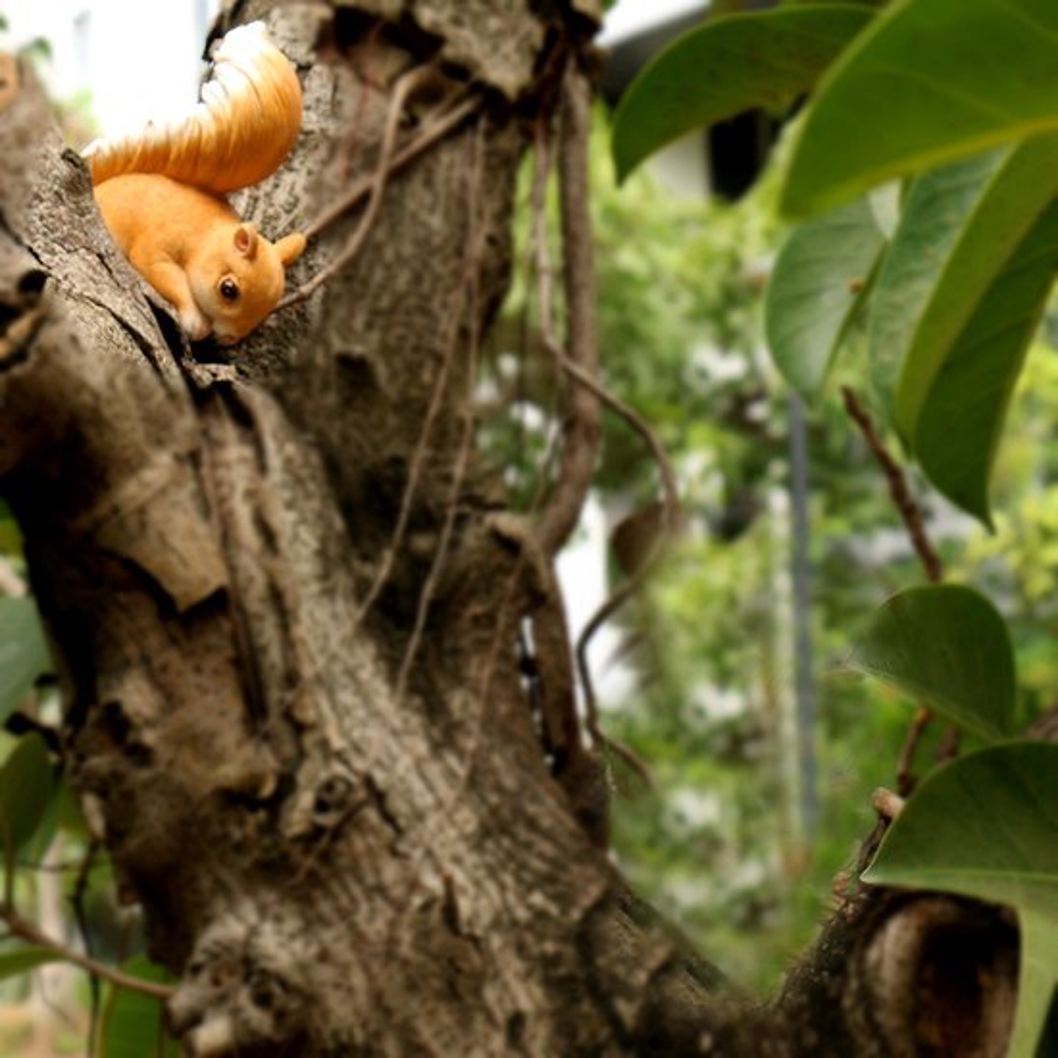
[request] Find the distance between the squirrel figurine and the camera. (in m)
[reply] I'd estimate 1.113m.
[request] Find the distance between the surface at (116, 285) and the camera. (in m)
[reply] That's 1.097m.
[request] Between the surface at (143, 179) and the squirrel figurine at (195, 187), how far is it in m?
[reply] About 0.027m apart.
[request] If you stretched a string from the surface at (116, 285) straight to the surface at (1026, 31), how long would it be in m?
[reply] Approximately 0.495m.
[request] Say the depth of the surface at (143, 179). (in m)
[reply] The depth is 1.119m.
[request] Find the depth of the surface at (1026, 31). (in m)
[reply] The camera is 1.204m from the surface at (1026, 31).
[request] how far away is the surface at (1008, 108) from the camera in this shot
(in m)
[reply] 1.190m, roughly.
